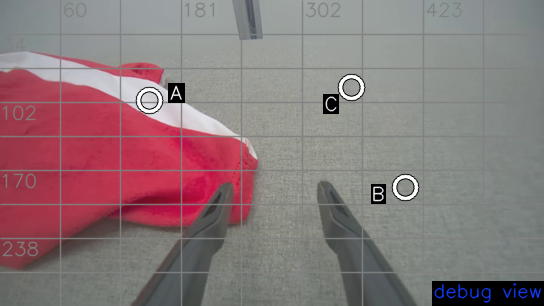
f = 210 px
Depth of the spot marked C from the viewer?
~19.8 centimetres
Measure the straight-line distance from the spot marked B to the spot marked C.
~11.6 centimetres
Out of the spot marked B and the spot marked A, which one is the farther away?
the spot marked A
